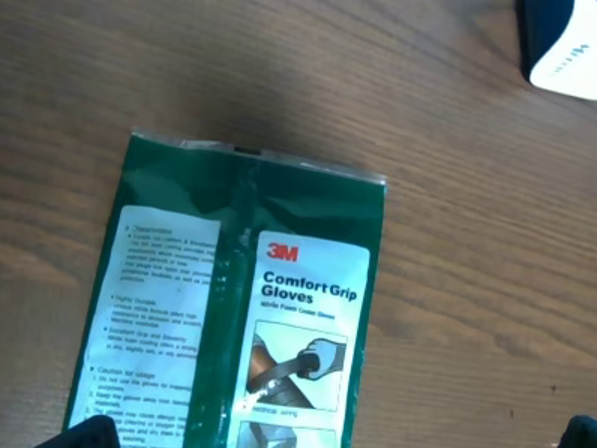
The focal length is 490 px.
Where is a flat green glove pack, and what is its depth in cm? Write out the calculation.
Pixel: (228, 345)
Edge pixels: (84, 330), (362, 366)
Span in pixels = sqrt((362 - 84)^2 + (366 - 330)^2) = 280 px
Actual span: about 13.5 cm
Depth = focal length * actual span / span in pixels = 490 * 13.5 / 280 = 23.6 cm
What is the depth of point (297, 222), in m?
0.253
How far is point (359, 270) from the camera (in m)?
0.257
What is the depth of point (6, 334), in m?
0.219
